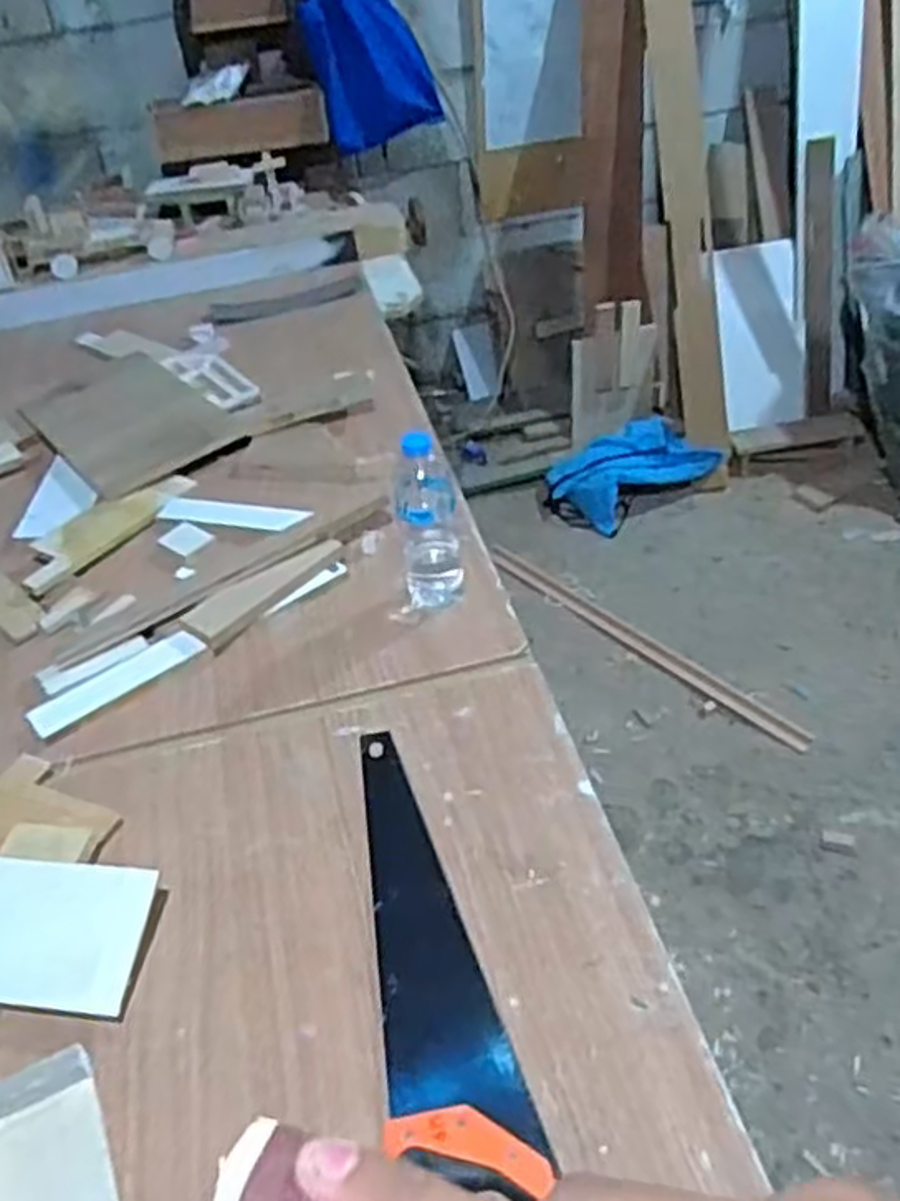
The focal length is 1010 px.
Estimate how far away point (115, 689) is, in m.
1.10
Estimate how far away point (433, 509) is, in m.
1.09
